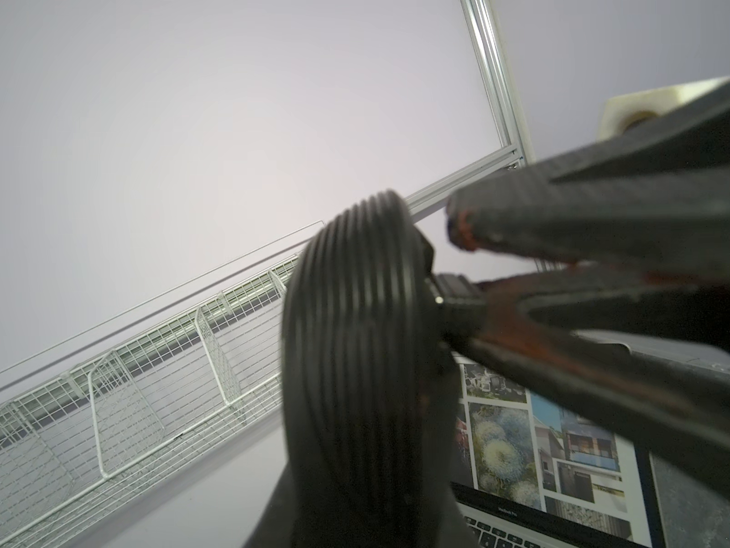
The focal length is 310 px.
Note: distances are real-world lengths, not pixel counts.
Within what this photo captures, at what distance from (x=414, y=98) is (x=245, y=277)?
0.437m

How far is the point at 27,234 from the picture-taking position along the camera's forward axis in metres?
0.371

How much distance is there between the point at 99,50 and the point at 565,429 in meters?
0.740

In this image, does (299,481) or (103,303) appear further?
(103,303)

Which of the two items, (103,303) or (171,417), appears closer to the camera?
(103,303)

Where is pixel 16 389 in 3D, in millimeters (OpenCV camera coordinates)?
(-443, 136, 373)

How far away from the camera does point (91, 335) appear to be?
401mm

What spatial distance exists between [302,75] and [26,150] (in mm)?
382

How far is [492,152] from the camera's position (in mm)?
669

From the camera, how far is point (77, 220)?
38.9 cm

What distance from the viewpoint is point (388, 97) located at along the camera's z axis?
56.4cm

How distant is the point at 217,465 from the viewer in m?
0.490

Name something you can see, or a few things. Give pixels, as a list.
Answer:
- wireless mouse receiver [453,290]

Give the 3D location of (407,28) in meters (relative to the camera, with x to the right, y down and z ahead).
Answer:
(0.078, -0.428, 0.572)

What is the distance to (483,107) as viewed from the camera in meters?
0.655

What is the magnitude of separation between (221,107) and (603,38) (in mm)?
600

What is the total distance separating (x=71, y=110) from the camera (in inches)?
15.00
